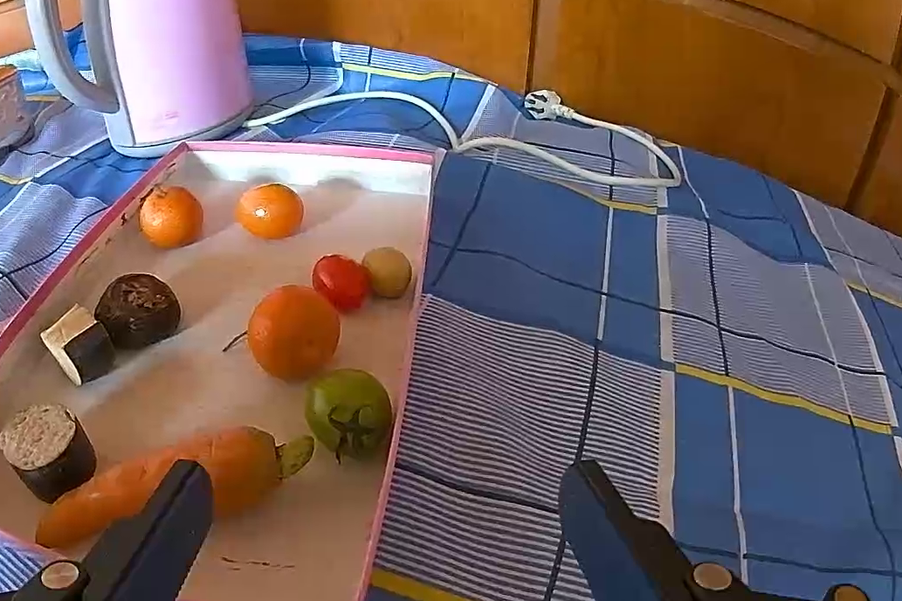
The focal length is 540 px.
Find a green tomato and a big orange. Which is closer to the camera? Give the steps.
Green tomato: at (349, 414), depth ≈ 19.0 cm
Big orange: at (296, 327), depth ≈ 22.1 cm
Depths: 19.0 < 22.1
Closer to the camera: green tomato
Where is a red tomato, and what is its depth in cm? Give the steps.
Pixel: (340, 276)
Opposite edges: (319, 259), (364, 300)
Apparent span = √((364 - 319)² + (300 - 259)²) = 61 px
Real span ≈ 3.1 cm
Distance = focal length · real span / apparent span = 540 · 3.1 / 61 = 27.4 cm
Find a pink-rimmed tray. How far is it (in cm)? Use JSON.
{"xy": [286, 571], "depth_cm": 16.9}
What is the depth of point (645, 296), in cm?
29.7
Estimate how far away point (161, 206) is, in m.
0.29
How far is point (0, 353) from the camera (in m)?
0.21
